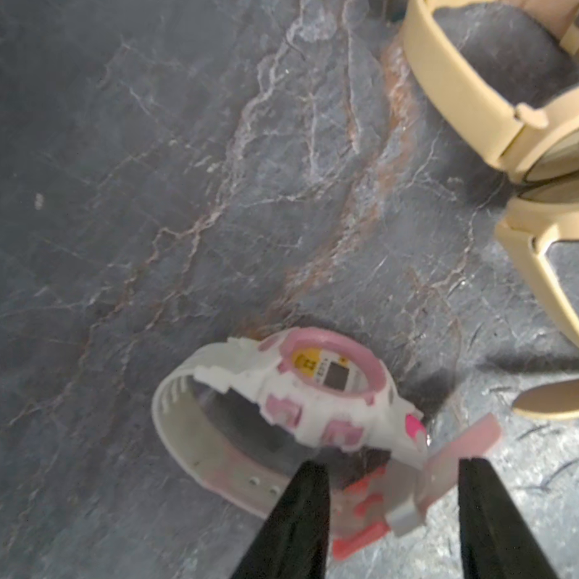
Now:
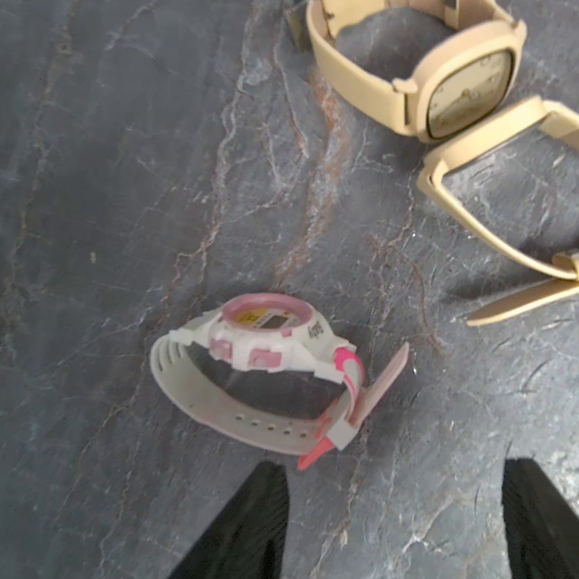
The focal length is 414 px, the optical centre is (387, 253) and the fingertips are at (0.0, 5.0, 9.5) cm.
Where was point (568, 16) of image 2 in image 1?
out of view
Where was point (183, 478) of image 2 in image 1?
[108, 511]
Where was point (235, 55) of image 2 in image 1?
out of view
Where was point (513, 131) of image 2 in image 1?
out of view
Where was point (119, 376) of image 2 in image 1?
[45, 366]
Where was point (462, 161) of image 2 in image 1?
out of view
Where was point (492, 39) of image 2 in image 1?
out of view
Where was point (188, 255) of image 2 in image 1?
[174, 234]
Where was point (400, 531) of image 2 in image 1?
out of view
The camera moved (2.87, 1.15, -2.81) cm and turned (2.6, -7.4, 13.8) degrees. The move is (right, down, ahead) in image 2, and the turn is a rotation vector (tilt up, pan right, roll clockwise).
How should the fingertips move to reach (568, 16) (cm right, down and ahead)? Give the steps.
Same point in image 1: out of view, so can't triangulate
Estimated depth ~ 13.7 cm
Right of the camera ~ 6.0 cm
Down from the camera ~ -7.3 cm
Offset = (right, down, depth) - fingertips = (6.0, -7.3, 13.7) - (0.0, 5.0, 9.5) = (6.0, -12.3, 4.2) cm
Between the fingers? no
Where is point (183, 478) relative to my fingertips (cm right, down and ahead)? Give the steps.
Same point in image 1: (108, 511)
Lens distortion: small
With the camera's turn undone = (108, 511) rotated by (-2.6, 7.4, -13.8) degrees = (239, 571)
Shift in y = 571 - 478 = 93 px
Pixels from centre = 571 - 253 = 318 px
Depth = (focal length * move down - pixels from centre * move ahead) / shift = (414 * 1.15 - 318 * (-2.81)) / 93 = (476.1 - (-893.58)) / 93 = 1369.68 / 93 = 14.7 cm
Right of the camera ~ -7.3 cm
Down from the camera ~ 7.5 cm
Offset = (right, down, depth) - fingertips = (-7.3, 7.5, 14.7) - (0.0, 5.0, 9.5) = (-7.3, 2.5, 5.2) cm
Between the fingers? no
